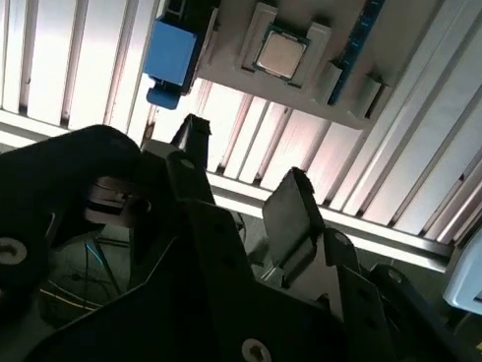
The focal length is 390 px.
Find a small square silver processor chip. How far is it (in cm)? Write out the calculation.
Location: (281, 53)
Opposite edges: (271, 74), (288, 36)
Apparent size = sqrt((288 - 271)**2 + (74 - 36)**2) = 42 px
Actual size ~ 3.2 cm
Distance from the camera = focal length * actual size / apparent size = 390 * 3.2 / 42 = 29.7 cm
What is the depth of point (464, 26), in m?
0.328
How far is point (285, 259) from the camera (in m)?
0.129
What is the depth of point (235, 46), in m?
0.330
